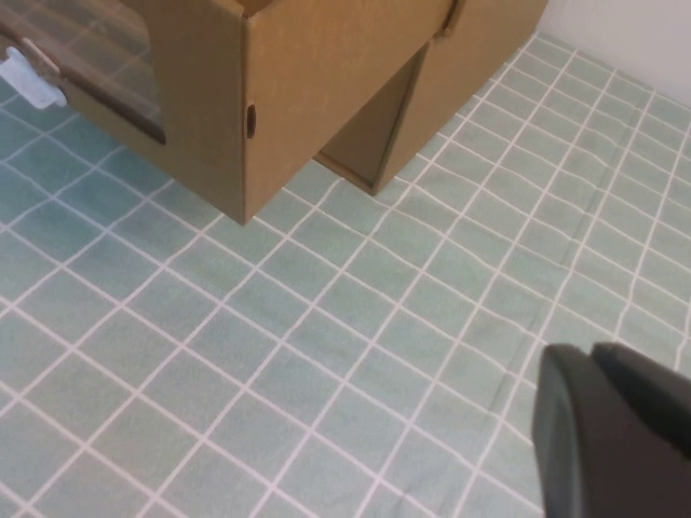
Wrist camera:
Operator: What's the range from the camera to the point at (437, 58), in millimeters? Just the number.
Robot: 426
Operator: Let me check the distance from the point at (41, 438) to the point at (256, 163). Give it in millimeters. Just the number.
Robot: 178
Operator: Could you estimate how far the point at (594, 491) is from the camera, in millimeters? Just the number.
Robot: 64
